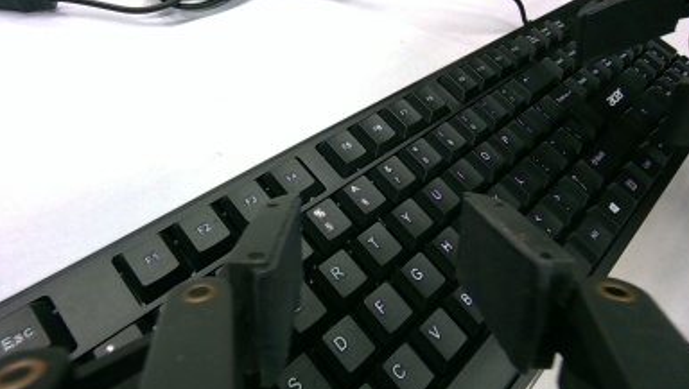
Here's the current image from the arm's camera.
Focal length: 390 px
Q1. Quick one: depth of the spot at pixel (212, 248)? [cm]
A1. 13.1 centimetres.

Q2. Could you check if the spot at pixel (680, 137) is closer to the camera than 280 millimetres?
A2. yes

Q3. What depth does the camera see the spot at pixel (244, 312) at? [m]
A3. 0.071 metres.

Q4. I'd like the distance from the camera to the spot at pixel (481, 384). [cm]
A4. The camera is 13.0 centimetres from the spot at pixel (481, 384).

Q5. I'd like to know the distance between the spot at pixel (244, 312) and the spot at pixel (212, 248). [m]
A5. About 0.065 metres, straight-line.

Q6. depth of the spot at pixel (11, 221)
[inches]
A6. Estimated at 5.6 inches.

